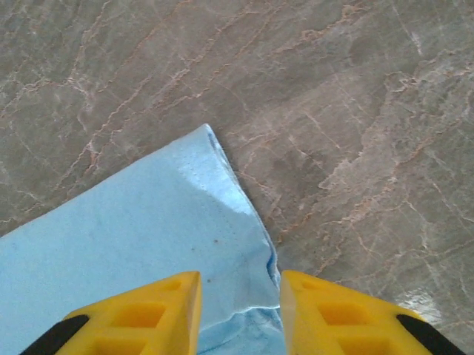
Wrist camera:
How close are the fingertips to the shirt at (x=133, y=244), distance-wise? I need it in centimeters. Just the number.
10.1
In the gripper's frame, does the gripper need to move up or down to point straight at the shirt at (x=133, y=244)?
down
